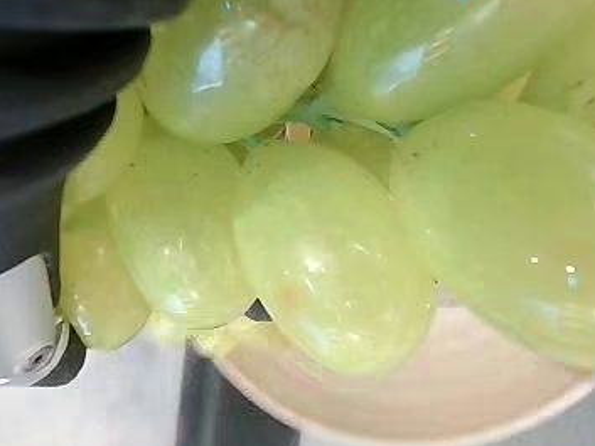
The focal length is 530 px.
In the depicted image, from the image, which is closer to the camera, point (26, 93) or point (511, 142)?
point (26, 93)

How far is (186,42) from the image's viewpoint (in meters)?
0.083

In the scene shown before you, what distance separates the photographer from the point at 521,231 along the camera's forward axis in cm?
7.4

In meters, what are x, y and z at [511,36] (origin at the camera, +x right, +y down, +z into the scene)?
(0.030, -0.026, 0.077)

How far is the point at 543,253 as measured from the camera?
0.239 feet

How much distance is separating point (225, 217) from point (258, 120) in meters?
0.019

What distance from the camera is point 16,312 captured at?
3.35 inches

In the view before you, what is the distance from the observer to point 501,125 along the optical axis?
0.258ft

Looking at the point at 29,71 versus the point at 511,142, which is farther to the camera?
the point at 511,142

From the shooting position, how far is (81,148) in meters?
0.065

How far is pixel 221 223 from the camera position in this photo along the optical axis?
96 millimetres

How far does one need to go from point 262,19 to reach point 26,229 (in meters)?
0.045

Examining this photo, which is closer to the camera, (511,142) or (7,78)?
(7,78)

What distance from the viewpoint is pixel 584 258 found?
7.1cm

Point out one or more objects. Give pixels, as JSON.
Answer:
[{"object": "plate", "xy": [459, 394]}]

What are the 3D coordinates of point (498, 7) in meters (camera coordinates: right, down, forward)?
(0.027, -0.029, 0.075)

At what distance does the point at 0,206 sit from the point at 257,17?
1.74 inches

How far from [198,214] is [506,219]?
0.169 ft
